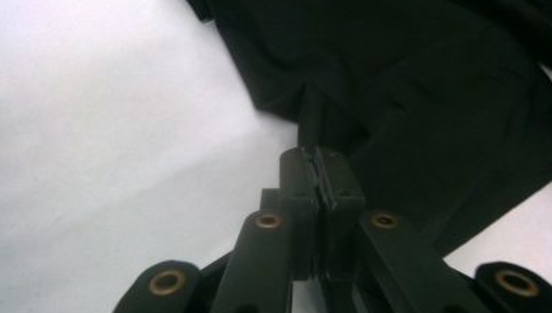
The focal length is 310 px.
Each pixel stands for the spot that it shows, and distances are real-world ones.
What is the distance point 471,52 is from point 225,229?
0.19 metres

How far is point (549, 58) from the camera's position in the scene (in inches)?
8.17

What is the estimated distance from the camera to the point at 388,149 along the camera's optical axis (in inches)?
5.52

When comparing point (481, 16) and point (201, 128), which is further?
point (481, 16)

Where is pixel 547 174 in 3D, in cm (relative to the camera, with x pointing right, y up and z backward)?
(15.1, -1.0, -16.7)

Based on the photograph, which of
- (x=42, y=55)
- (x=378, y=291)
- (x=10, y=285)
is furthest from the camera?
(x=42, y=55)

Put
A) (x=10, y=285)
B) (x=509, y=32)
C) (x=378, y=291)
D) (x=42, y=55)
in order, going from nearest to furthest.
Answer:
(x=378, y=291) → (x=10, y=285) → (x=42, y=55) → (x=509, y=32)

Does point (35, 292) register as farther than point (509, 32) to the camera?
No

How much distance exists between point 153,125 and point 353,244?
0.322 ft

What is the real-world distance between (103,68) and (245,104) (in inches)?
2.59

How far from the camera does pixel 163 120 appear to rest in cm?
13.4

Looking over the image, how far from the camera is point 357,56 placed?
0.17 meters

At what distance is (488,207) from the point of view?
5.82 inches

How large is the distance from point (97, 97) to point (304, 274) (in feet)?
0.38

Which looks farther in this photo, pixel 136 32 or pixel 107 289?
pixel 136 32

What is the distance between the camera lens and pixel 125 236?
0.11 metres

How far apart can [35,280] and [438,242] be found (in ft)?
0.50

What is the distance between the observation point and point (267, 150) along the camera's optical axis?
139mm

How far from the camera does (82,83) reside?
13.3 centimetres

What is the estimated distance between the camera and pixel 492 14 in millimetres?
212

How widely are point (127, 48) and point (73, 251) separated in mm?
93

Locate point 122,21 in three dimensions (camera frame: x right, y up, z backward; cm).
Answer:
(-7.5, 6.6, -15.0)

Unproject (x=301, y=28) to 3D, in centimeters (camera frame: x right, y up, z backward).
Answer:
(1.4, 7.2, -17.1)
